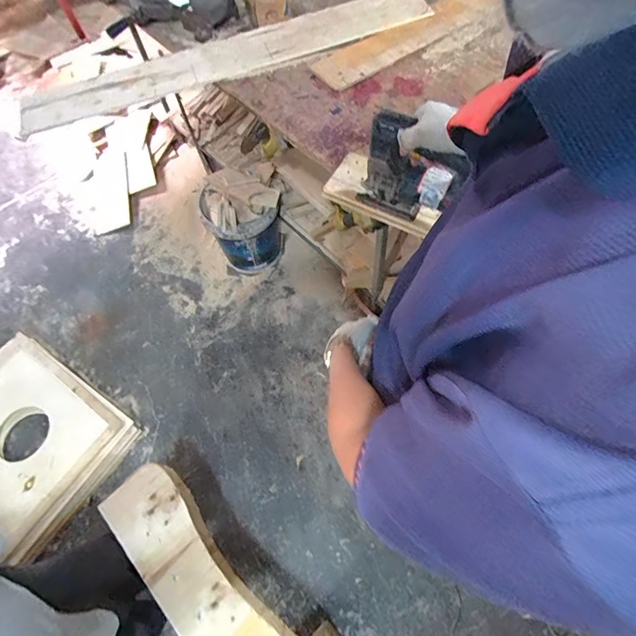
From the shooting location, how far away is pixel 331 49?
0.966 m

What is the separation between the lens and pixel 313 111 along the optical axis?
908 mm

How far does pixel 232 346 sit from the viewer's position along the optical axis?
1454 millimetres

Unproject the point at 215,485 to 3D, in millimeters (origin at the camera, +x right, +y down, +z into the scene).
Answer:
(-340, 553, 1260)

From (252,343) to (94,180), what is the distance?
1110 millimetres

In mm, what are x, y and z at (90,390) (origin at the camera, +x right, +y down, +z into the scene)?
(-847, 269, 1417)

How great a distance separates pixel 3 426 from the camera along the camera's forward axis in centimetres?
135.0

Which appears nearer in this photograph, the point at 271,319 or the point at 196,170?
the point at 271,319

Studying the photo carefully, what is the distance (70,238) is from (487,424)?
1977 mm

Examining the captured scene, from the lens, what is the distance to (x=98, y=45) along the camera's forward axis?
181.4 centimetres

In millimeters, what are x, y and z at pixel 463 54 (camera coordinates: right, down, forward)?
(364, -663, 959)

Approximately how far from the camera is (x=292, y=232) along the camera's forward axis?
1.600 m

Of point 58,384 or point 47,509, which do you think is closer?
point 47,509

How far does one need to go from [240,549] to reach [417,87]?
1.378m

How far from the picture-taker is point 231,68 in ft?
3.208

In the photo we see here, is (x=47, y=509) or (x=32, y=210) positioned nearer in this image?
(x=47, y=509)

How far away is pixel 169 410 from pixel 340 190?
3.353 feet

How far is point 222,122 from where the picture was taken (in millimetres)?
1566

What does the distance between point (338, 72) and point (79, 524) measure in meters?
1.539

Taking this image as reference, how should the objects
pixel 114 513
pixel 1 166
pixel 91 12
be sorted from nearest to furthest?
pixel 114 513, pixel 1 166, pixel 91 12

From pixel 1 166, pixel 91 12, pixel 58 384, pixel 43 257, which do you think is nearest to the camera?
pixel 58 384

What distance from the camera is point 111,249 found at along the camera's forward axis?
5.482 feet

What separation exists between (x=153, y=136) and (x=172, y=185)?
22.8 centimetres
